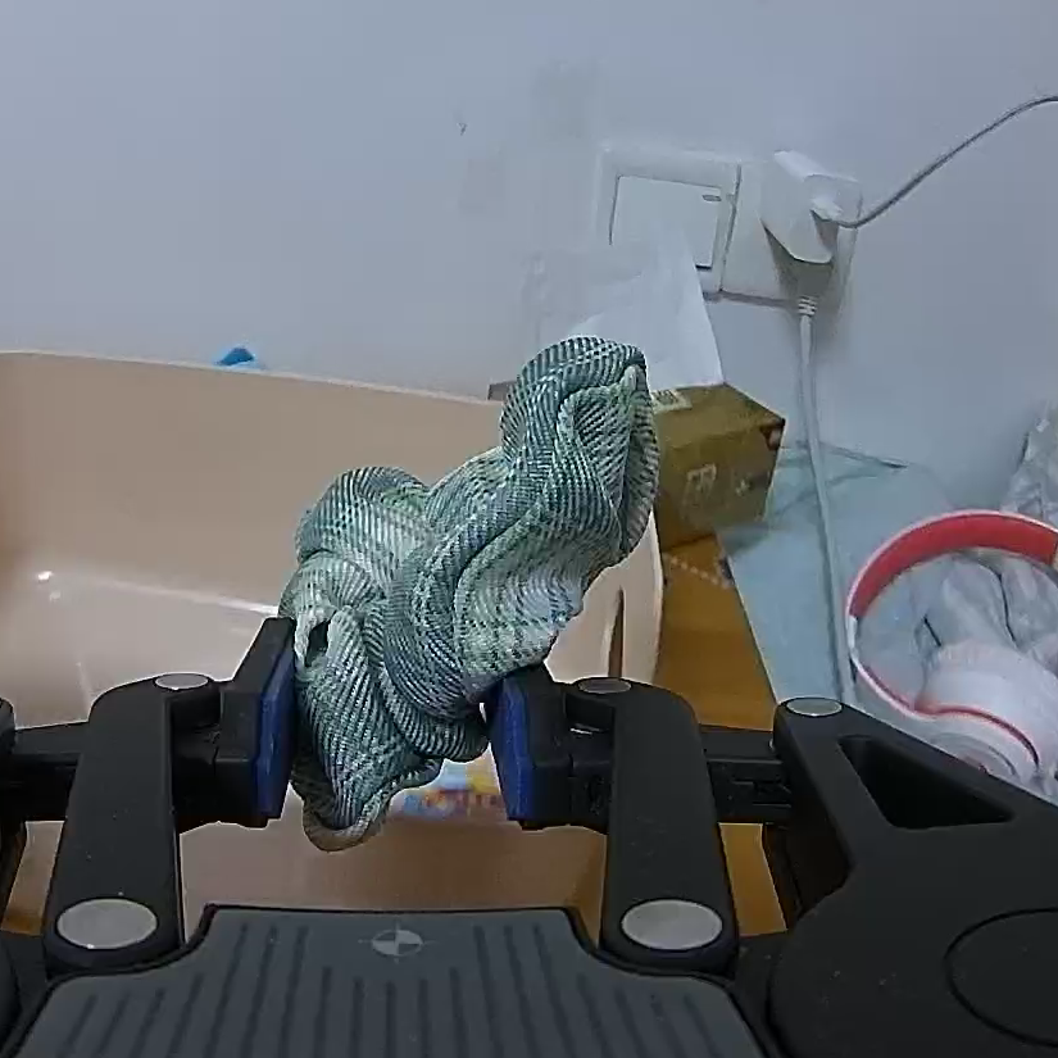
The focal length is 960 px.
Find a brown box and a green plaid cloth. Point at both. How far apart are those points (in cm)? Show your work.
Brown box: pixel (721, 445), depth ≈ 47.2 cm
Green plaid cloth: pixel (414, 596), depth ≈ 11.6 cm
Offset across the image ≈ 16.2 cm
Depth offset = 47.2 - 11.6 = 35.6 cm
Distance = √(offset across the image² + depth offset²) = √(16.2² + 35.6²) = 39.1 cm
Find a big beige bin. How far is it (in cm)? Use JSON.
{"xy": [100, 532], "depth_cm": 43.3}
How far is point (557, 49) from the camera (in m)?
0.538
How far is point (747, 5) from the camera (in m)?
0.513
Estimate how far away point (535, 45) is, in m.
0.538
